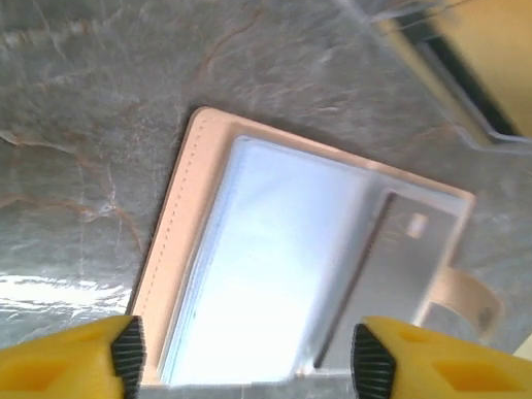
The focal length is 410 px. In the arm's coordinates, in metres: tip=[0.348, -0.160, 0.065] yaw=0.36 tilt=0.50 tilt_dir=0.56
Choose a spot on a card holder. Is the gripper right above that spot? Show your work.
Card holder: at (255, 268)
Going straight down, the gripper lands at: (174, 239)
Gap right in the image: about 0.028 m
Gap up in the image: about -0.017 m
Image right, in the arm's axes = (cos(yaw), sin(yaw)) = (cos(0.36), sin(0.36)) = (0.936, 0.352)
Image up, in the arm's axes = (-sin(yaw), cos(yaw)) = (-0.352, 0.936)
Move = gap right * image right + gap up * image up = 0.028 * (0.936, 0.352) + (-0.017) * (-0.352, 0.936) = (0.032, -0.006) m
Target = tip + move = (0.348, -0.160) + (0.032, -0.006) = (0.380, -0.166) m
Distance to move = sqrt(0.032^2 + (-0.006)^2) = 0.033 m
Lined up (within 0.02 m)? 0.033 >= 0.02, so no
